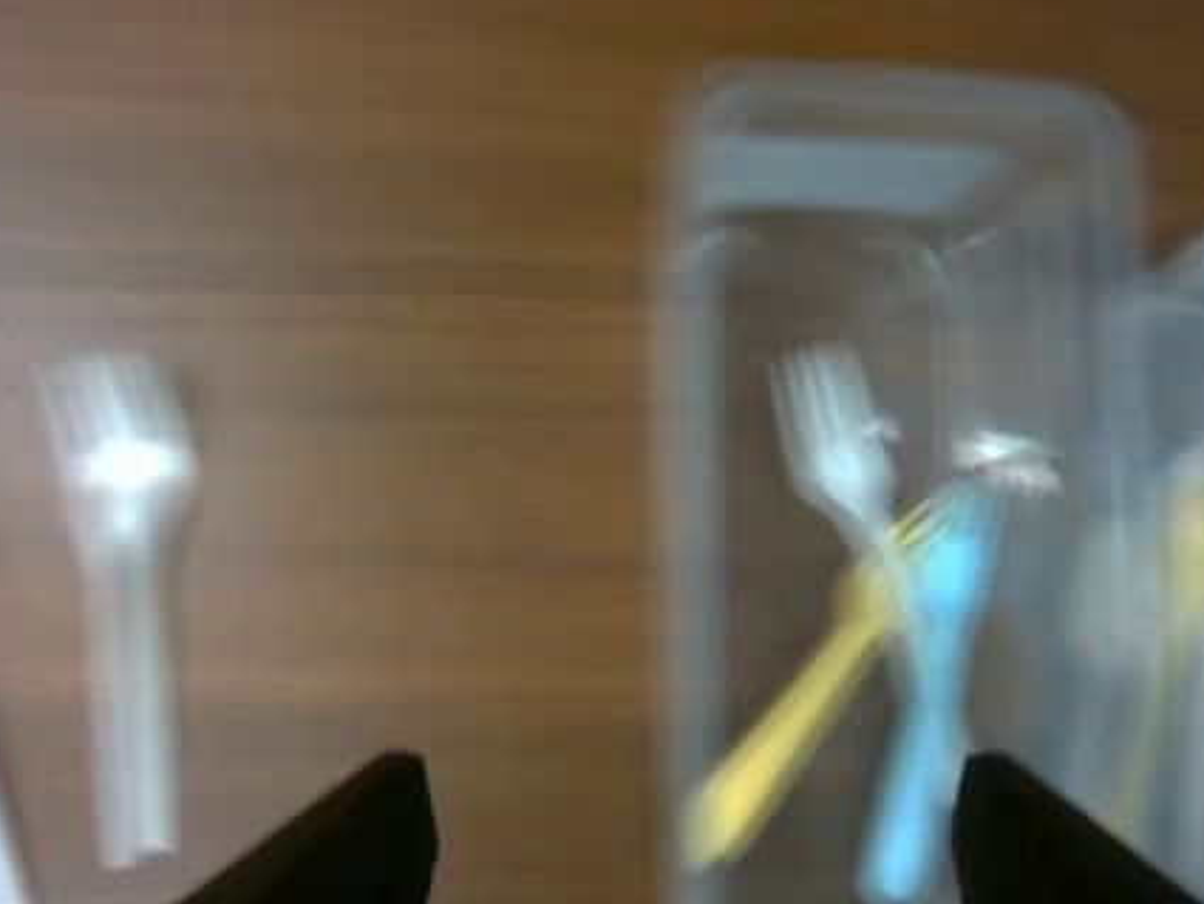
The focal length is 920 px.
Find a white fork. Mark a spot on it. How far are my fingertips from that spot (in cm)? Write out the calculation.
Where the fingertips would meet: at (694, 791), depth ~ 9.5 cm
White fork: at (109, 392), depth ~ 30.2 cm
Ahead = object depth - fingertip depth = 30.2 - 9.5 = 20.7 cm
Right of the fingertips ~ -19.6 cm
Down from the fingertips ~ -5.8 cm
Straight-line distance = sqrt(ahead**2 + right**2 + down**2) = sqrt(20.7**2 + (-19.6)**2 + (-5.8)**2) = 29.1 cm
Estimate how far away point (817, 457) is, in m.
0.346
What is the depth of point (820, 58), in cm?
35.1
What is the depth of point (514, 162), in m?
0.329
